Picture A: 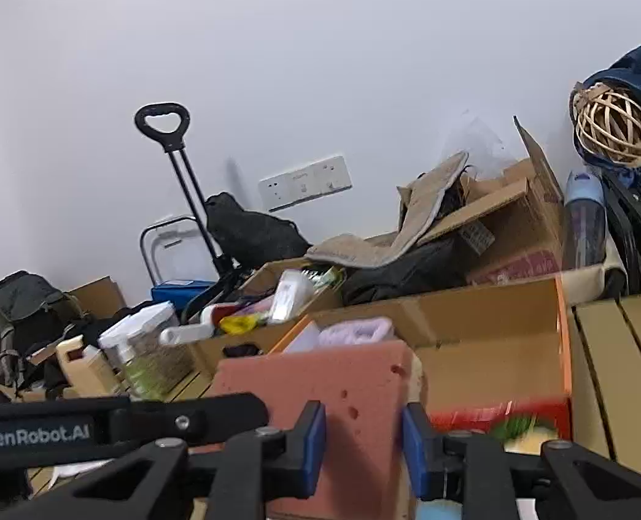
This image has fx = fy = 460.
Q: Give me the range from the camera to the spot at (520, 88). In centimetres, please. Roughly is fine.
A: 92 cm
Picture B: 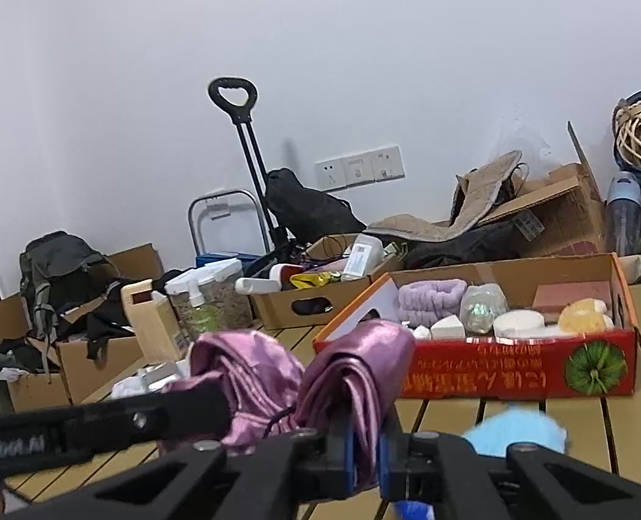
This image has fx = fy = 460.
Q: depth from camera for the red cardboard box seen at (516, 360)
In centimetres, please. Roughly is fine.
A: 36 cm
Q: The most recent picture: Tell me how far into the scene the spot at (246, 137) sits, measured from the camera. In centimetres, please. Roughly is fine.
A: 109 cm
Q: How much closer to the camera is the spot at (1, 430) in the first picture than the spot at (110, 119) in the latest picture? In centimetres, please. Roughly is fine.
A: 139 cm
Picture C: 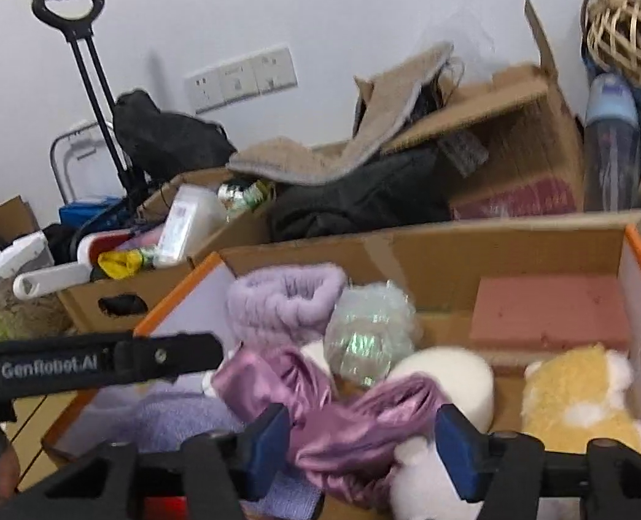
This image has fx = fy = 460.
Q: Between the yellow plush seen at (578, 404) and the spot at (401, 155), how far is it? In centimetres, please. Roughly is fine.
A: 30 cm
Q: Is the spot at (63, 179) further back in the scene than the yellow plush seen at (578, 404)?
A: Yes
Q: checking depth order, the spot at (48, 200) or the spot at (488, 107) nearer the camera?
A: The spot at (488, 107)
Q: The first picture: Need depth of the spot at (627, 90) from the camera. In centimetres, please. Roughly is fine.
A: 71 cm
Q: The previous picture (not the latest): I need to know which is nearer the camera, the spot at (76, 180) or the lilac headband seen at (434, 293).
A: The lilac headband seen at (434, 293)
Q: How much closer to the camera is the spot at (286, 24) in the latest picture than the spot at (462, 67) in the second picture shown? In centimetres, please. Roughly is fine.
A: 22 cm
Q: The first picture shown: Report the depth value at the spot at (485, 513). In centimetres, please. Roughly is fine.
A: 6 cm
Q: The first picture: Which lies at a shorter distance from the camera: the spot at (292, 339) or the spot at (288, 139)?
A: The spot at (292, 339)
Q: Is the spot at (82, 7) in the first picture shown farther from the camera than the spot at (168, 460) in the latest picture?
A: Yes
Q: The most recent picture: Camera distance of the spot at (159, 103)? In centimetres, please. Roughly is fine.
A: 98 cm
